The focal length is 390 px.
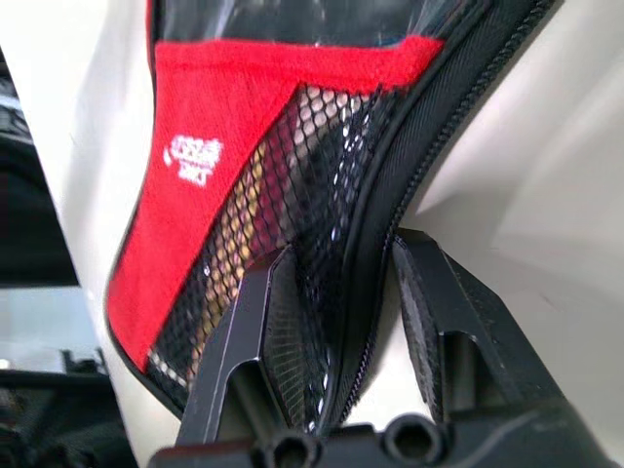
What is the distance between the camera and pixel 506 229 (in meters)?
0.089

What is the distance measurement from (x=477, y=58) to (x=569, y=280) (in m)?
0.051

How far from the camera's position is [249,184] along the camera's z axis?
11.2cm

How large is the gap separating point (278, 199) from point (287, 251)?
0.058 feet

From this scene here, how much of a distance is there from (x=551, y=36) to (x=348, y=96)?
44mm

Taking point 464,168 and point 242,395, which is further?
point 464,168

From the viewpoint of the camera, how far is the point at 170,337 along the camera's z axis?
0.136 m

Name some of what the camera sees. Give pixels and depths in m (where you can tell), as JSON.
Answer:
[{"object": "small white logo", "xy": [196, 156], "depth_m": 0.127}, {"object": "mesh pocket", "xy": [292, 196]}]

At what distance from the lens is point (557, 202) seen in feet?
0.275

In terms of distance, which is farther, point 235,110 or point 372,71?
point 235,110

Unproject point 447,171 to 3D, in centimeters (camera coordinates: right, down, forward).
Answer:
(3.4, -1.5, 9.3)

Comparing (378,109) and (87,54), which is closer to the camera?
(378,109)

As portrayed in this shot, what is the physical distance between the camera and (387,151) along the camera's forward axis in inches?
3.40

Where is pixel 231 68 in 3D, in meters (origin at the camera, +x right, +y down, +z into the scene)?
(-0.023, -0.051, 0.119)

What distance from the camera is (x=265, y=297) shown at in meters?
0.074

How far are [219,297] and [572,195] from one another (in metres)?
0.096

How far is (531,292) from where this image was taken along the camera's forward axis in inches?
3.33

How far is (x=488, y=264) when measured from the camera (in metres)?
0.090
